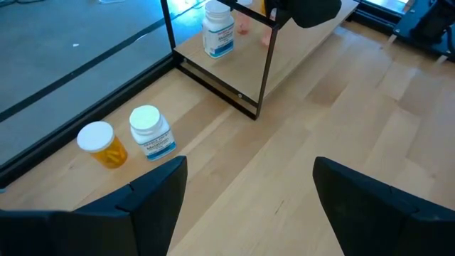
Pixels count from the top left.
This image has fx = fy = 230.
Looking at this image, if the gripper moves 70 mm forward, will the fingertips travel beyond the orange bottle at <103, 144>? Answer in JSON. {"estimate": false}
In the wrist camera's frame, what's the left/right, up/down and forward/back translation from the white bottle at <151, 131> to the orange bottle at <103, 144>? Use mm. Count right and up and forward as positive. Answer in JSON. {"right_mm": -60, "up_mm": -16, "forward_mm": -5}
